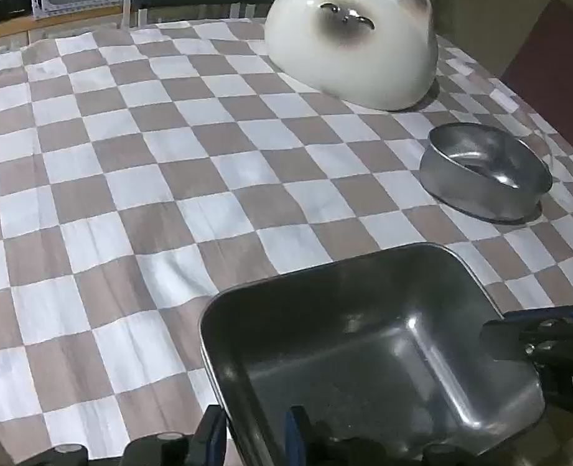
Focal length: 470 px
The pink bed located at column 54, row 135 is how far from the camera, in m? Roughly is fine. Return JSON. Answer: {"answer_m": null}
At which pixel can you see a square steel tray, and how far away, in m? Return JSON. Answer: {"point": [360, 353], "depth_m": 0.22}
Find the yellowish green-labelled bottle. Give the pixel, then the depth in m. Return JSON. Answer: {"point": null, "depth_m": null}
